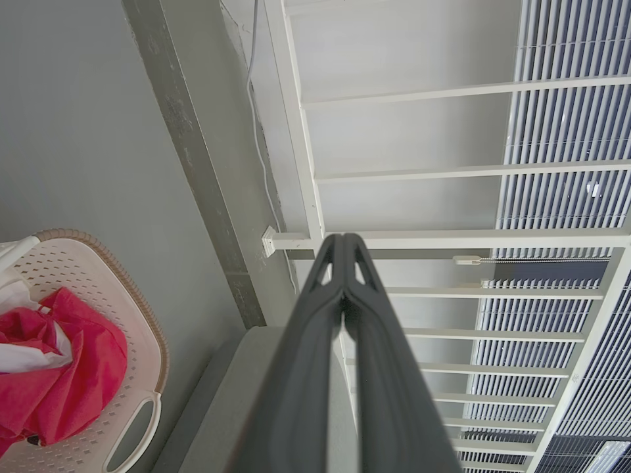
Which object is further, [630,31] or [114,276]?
[630,31]

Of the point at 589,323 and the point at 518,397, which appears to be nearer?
the point at 589,323

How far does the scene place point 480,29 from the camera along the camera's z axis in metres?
0.79

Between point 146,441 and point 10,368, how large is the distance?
18.4 cm

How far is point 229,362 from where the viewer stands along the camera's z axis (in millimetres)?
740

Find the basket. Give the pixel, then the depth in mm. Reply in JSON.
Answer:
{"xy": [108, 276], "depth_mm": 414}

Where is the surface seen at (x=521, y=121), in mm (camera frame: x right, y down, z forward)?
(505, -282, 751)

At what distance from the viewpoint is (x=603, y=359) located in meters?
1.13

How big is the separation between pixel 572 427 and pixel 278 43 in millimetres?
1903

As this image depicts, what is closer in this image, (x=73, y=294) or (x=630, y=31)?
(x=73, y=294)

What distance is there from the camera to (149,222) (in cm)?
64.8

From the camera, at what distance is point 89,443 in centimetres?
41.2

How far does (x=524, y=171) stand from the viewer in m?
0.74

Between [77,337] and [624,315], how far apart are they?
1479 millimetres

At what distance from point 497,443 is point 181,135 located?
1.61m

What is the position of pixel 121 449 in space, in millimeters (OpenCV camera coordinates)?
(-337, 373, 571)

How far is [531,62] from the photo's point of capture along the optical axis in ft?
2.28

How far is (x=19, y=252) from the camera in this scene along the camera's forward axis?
0.942 ft
